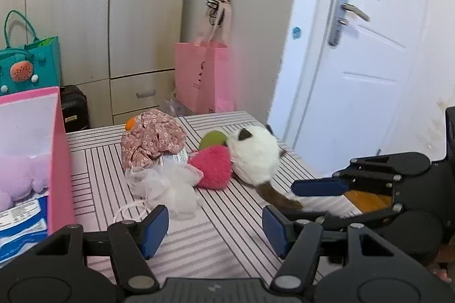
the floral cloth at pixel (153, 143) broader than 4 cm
Yep.
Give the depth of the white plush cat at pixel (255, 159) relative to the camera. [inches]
12.8 in.
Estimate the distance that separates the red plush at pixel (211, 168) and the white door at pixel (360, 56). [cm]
78.1 cm.
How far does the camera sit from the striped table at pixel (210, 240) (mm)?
267 mm.
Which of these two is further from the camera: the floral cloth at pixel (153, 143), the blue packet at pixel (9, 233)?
The floral cloth.
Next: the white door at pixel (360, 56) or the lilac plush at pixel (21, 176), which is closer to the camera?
The lilac plush.
